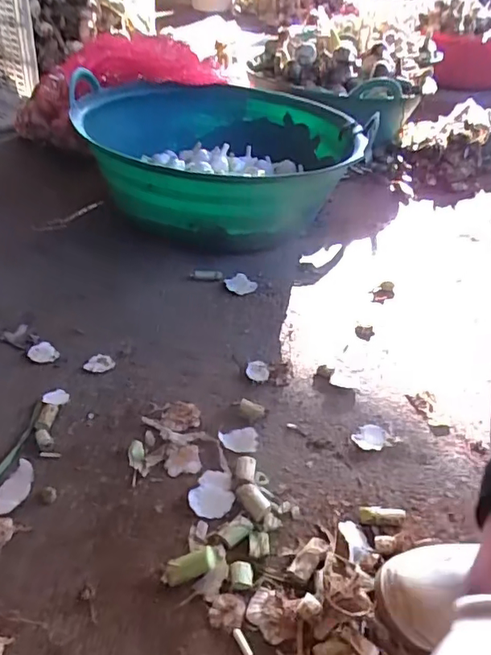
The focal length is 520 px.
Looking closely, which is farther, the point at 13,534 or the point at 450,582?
the point at 13,534

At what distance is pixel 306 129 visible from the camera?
1.149 meters

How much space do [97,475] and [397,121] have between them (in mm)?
1169

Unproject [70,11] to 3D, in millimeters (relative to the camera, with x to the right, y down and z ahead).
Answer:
(-573, -1034, 1698)

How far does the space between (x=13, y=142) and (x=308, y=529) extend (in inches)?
45.12

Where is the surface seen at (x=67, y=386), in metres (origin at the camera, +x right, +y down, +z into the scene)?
(-0.215, 0.071, 0.626)

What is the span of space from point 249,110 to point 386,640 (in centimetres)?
104.1

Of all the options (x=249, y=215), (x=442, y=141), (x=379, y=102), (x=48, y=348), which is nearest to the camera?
(x=48, y=348)

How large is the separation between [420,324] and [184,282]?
0.383 m

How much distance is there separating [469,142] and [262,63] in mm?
607

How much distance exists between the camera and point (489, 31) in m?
1.857

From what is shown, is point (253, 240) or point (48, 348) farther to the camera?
point (253, 240)

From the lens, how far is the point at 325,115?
3.670ft

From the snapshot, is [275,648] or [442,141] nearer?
[275,648]

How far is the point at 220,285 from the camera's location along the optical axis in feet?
2.774

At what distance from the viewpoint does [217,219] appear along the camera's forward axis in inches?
32.71

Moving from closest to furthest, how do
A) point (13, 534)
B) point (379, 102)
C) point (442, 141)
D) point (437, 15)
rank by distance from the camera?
point (13, 534) < point (379, 102) < point (442, 141) < point (437, 15)

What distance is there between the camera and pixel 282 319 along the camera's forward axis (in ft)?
2.640

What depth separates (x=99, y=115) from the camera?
1011 mm

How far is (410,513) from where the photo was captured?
0.537m

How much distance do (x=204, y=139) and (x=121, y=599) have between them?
39.52 inches

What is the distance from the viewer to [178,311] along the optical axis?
0.778 meters

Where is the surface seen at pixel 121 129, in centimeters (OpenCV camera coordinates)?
(-26.0, -41.6, 109.2)
